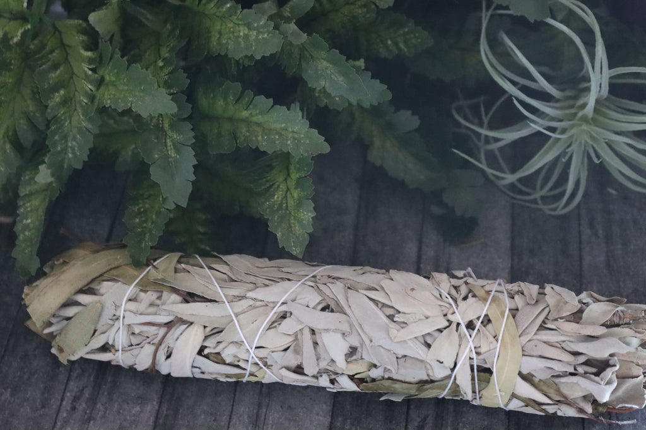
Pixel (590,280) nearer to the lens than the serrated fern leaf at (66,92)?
No.

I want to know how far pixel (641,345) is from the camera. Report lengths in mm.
391 mm.

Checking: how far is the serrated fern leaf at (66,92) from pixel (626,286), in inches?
10.6 in.

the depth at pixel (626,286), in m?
0.450 m.

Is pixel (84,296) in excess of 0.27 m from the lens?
Yes.

